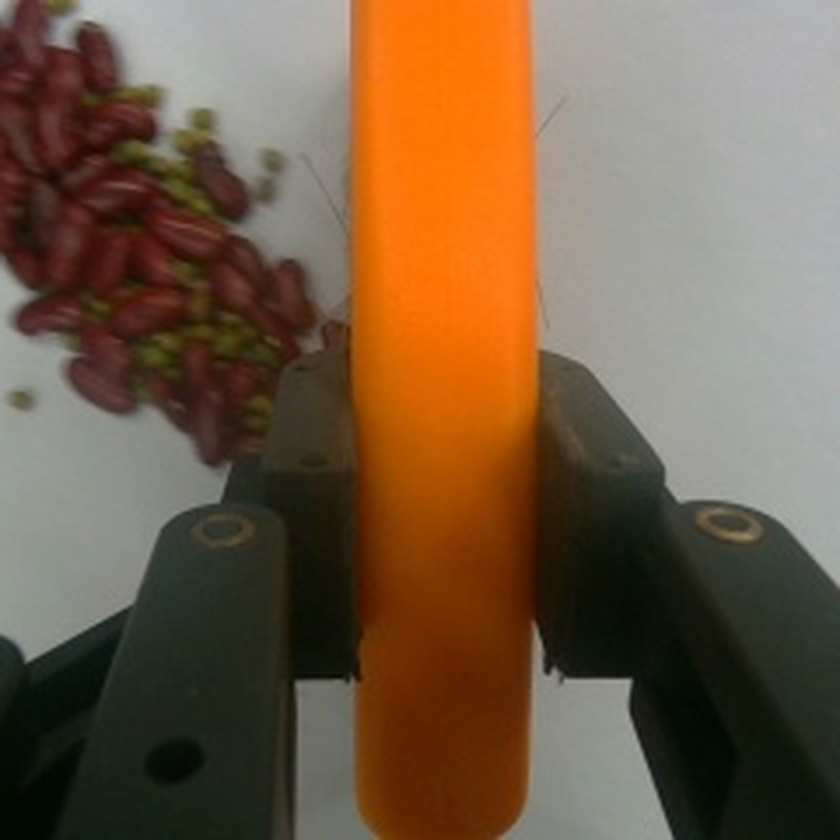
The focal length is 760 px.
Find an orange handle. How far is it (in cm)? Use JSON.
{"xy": [442, 113], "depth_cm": 7.6}
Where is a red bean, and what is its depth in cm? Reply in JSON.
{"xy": [50, 313], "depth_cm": 15.0}
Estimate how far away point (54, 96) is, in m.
0.149
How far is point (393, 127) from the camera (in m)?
0.075
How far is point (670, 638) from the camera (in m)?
0.071
